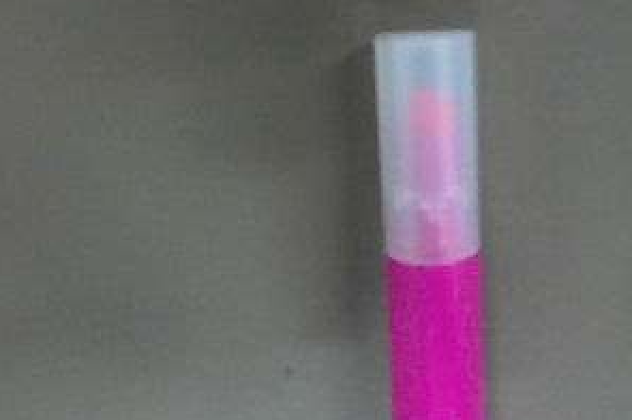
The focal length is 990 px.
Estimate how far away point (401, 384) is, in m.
0.175
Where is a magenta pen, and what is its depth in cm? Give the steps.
Pixel: (425, 71)
Edges: (390, 343), (480, 340)
Apparent span = √((480 - 390)² + (343 - 340)²) = 90 px
Real span ≈ 1.6 cm
Distance = focal length · real span / apparent span = 990 · 1.6 / 90 = 17.6 cm
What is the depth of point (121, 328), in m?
0.186
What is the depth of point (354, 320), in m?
0.184
